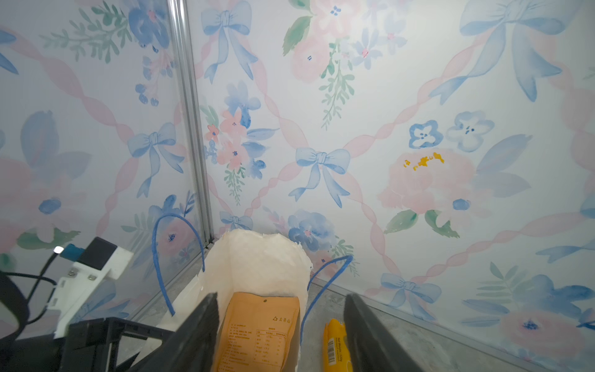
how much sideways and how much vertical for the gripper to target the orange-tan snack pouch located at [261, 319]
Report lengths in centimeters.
That's 5 cm to the left and 35 cm down.
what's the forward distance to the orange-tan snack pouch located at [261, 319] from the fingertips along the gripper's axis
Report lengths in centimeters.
Close to 22 cm.
